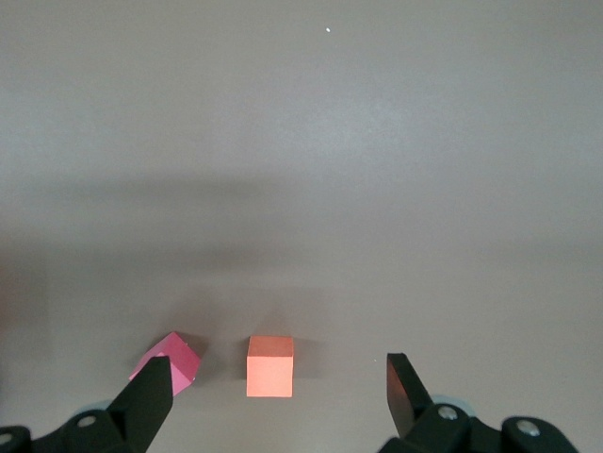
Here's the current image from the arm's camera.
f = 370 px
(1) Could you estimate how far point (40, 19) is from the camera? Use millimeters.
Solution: 440 millimetres.
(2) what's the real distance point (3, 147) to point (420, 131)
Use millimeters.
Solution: 546 millimetres.
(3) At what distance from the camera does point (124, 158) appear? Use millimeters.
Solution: 477 millimetres.
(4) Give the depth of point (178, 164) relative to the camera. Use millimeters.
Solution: 482 millimetres.
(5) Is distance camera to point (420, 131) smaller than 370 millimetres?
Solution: No.
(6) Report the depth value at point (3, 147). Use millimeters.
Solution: 467 millimetres.
